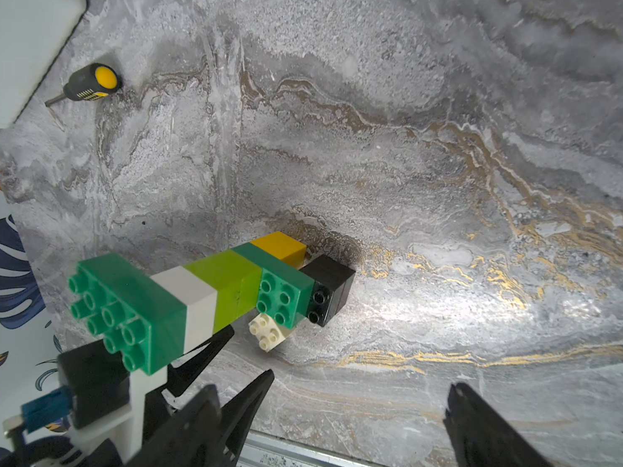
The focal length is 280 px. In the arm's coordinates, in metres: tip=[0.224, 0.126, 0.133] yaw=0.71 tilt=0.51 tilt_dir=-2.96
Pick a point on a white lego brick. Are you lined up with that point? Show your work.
White lego brick: pixel (178, 280)
Where the gripper would land: (414, 279)
Offset right in the image ≈ -0.115 m
Offset up in the image ≈ 0.013 m
Image right, in the arm's axes = (cos(yaw), sin(yaw)) = (cos(0.71), sin(0.71)) = (0.758, 0.652)
Image up, in the arm's axes = (-sin(yaw), cos(yaw)) = (-0.652, 0.758)
Move = offset right * image right + offset up * image up = -0.115 * (0.758, 0.652) + 0.013 * (-0.652, 0.758) = (-0.096, -0.065) m
New position = tip + move = (0.224, 0.126) + (-0.096, -0.065) = (0.128, 0.061) m
Distance to move = sqrt((-0.096)^2 + (-0.065)^2) = 0.116 m
Lined up (within 0.02 m)? 0.116 >= 0.02, so no
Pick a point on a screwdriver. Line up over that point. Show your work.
Screwdriver: pixel (94, 81)
Where the gripper would land: (414, 279)
Offset right in the image ≈ -0.319 m
Offset up in the image ≈ 0.155 m
Image right, in the arm's axes = (cos(yaw), sin(yaw)) = (cos(0.71), sin(0.71)) = (0.758, 0.652)
Image up, in the arm's axes = (-sin(yaw), cos(yaw)) = (-0.652, 0.758)
Move = offset right * image right + offset up * image up = -0.319 * (0.758, 0.652) + 0.155 * (-0.652, 0.758) = (-0.343, -0.090) m
New position = tip + move = (0.224, 0.126) + (-0.343, -0.090) = (-0.119, 0.036) m
Distance to move = sqrt((-0.343)^2 + (-0.090)^2) = 0.355 m
Lined up before moving (within 0.02 m)? 0.355 >= 0.02, so no
